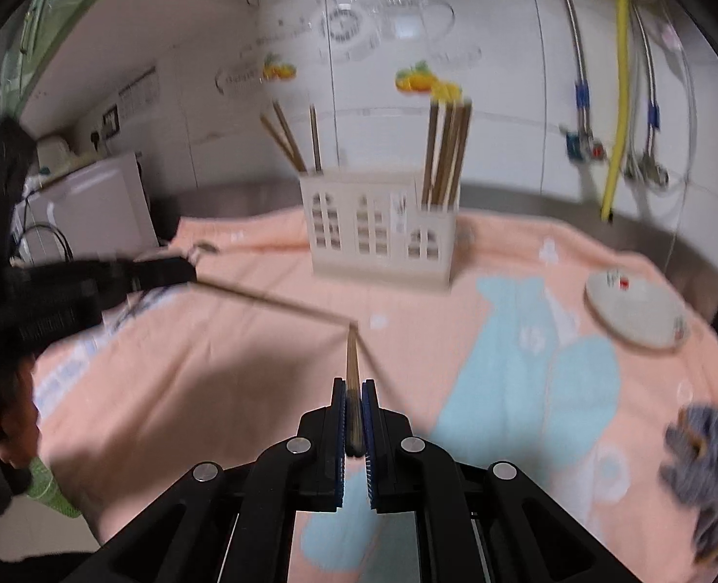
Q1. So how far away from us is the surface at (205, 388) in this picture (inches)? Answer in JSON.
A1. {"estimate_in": 9.6}

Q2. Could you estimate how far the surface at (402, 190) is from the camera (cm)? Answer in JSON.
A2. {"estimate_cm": 31.2}

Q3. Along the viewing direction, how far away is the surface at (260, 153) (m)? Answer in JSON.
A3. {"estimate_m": 0.487}

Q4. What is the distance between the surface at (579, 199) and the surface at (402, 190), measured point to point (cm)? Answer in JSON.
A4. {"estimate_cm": 31.7}

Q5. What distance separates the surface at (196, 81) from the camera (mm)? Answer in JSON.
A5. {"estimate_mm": 423}

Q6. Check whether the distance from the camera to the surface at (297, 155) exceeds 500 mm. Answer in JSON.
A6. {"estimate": false}

